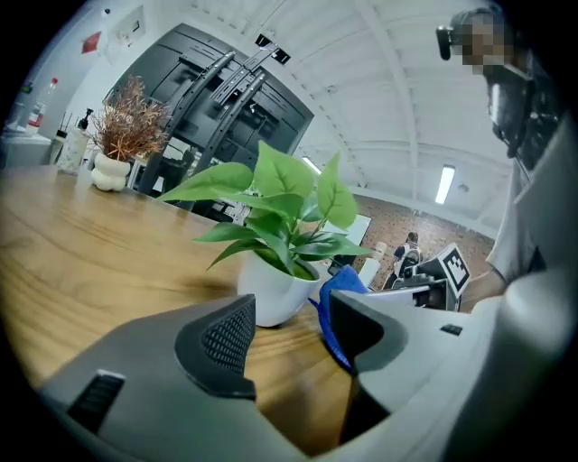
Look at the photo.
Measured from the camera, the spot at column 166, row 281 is 12.4 centimeters away.
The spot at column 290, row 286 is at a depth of 12.7 centimeters.
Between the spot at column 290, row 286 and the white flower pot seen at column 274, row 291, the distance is 1.7 centimeters.
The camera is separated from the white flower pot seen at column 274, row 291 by 12.6 centimeters.
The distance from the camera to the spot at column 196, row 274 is 17.1 centimeters.
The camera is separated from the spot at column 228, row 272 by 22.3 centimeters.
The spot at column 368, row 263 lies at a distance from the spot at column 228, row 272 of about 360.9 centimeters.
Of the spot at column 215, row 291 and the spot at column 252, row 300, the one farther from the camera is the spot at column 215, row 291.
